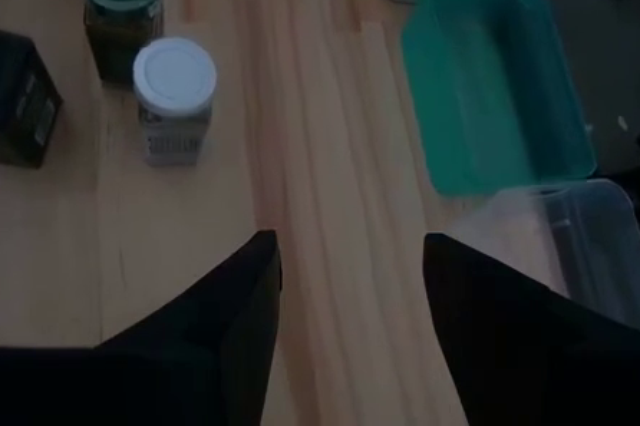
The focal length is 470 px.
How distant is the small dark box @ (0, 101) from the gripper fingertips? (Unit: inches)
approx. 9 inches
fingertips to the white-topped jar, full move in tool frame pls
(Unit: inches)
left by 4 inches; up by 1 inch; forward by 7 inches
